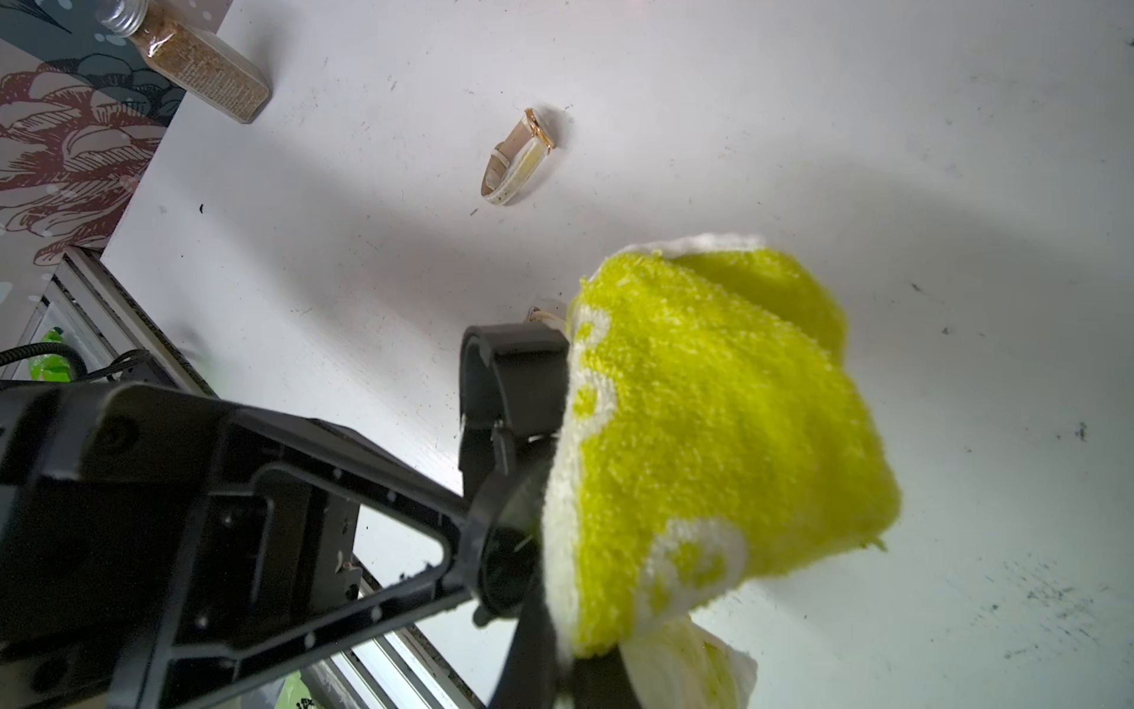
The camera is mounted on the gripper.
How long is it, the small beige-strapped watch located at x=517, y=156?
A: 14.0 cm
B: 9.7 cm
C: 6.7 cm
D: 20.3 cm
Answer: C
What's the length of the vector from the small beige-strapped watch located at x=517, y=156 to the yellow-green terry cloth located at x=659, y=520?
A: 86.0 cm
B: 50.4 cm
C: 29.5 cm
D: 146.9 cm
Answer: C
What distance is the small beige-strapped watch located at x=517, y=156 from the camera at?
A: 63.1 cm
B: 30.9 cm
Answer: B
